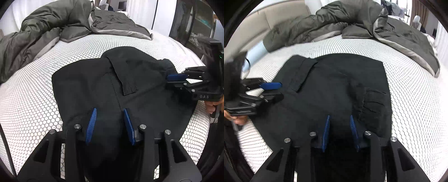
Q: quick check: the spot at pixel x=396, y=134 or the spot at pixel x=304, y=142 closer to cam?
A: the spot at pixel x=304, y=142
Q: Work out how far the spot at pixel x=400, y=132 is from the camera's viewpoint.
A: 11.2 cm
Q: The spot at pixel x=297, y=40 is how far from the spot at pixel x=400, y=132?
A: 70.4 cm
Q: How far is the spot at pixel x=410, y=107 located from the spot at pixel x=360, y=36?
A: 47.4 cm
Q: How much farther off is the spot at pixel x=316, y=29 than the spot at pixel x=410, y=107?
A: 31.0 cm
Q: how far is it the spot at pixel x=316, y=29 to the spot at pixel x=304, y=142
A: 64.0 cm
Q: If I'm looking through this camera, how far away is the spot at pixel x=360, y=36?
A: 41.8 cm
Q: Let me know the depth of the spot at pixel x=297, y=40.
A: 46.7 cm
